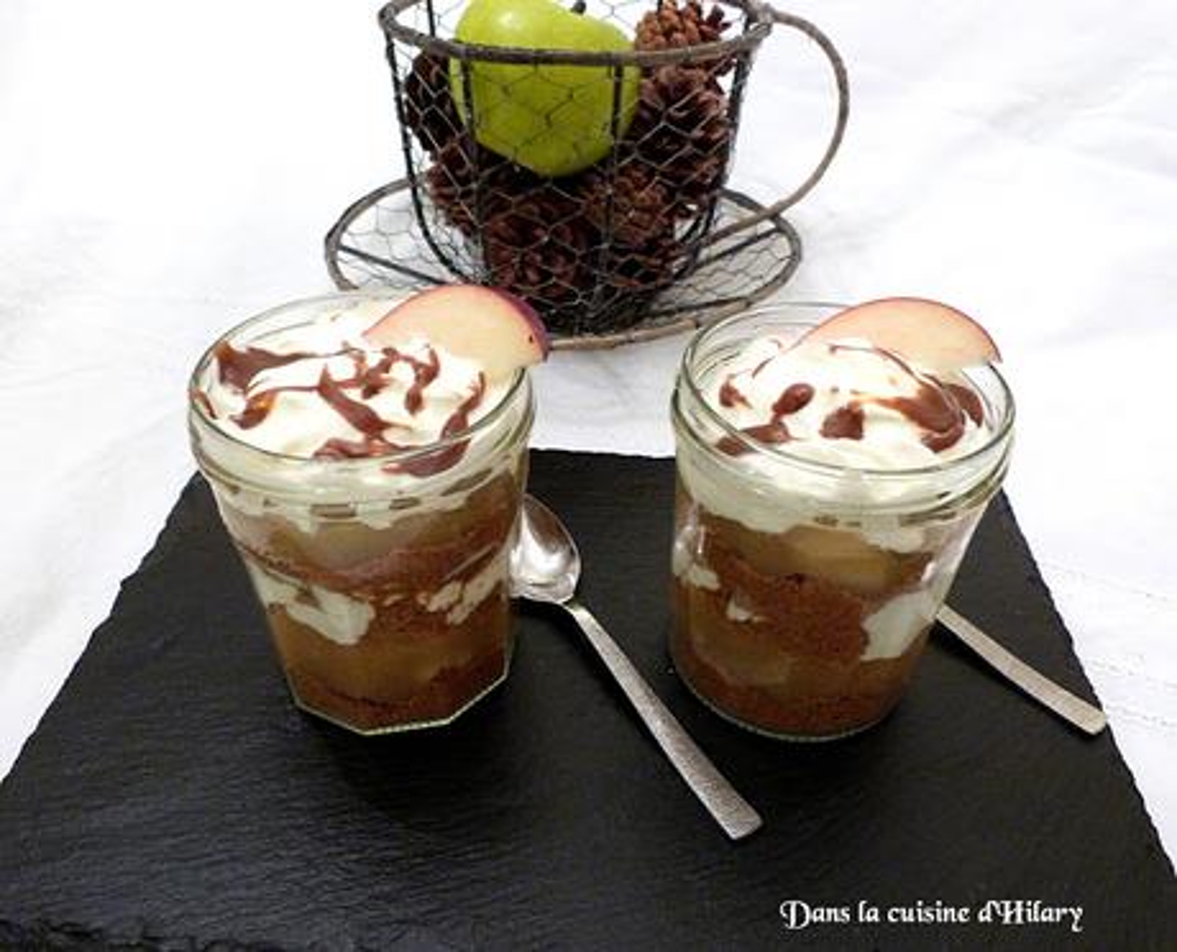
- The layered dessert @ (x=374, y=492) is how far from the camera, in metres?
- 0.452 metres
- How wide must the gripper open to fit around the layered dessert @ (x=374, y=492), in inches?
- 3.0 inches
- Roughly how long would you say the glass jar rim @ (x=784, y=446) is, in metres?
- 0.078 metres
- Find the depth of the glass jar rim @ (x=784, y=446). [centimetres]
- 46.2 centimetres
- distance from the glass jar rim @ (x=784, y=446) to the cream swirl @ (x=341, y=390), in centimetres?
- 10.9 centimetres
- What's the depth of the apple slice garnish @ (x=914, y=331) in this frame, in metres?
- 0.496 metres
